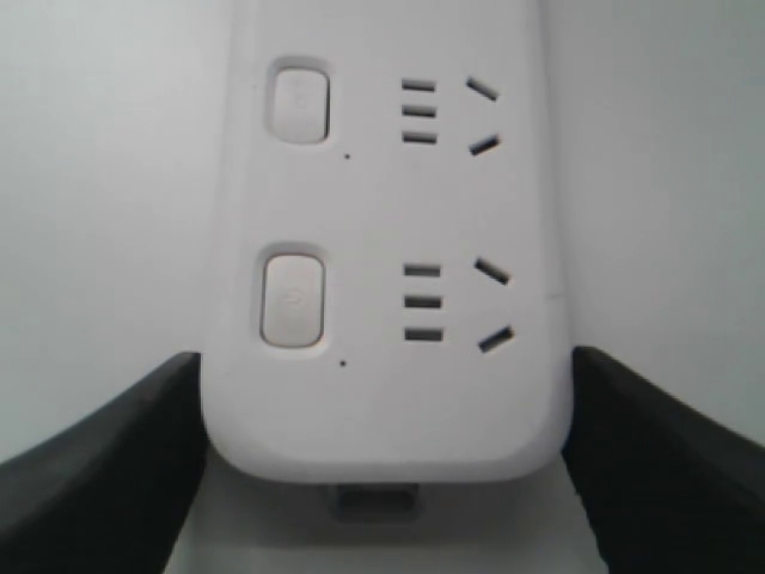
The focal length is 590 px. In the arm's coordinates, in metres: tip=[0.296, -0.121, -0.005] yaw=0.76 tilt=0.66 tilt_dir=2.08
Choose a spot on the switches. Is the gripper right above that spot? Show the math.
Switches: at (294, 299)
Where the gripper would land: (388, 417)
Offset right in the picture ≈ -0.020 m
Offset up in the picture ≈ 0.021 m
Picture right, in the arm's axes = (cos(yaw), sin(yaw)) = (cos(0.76), sin(0.76)) = (0.725, 0.689)
Picture up, in the arm's axes = (-sin(yaw), cos(yaw)) = (-0.689, 0.725)
Move = offset right × picture right + offset up × picture up = -0.020 × (0.725, 0.689) + 0.021 × (-0.689, 0.725) = (-0.029, 0.001) m
New position = tip + move = (0.296, -0.121) + (-0.029, 0.001) = (0.267, -0.120) m
Distance to move = √((-0.029)² + 0.001²) = 0.029 m
Lined up (within 0.02 m)? 0.029 ≥ 0.02, so no
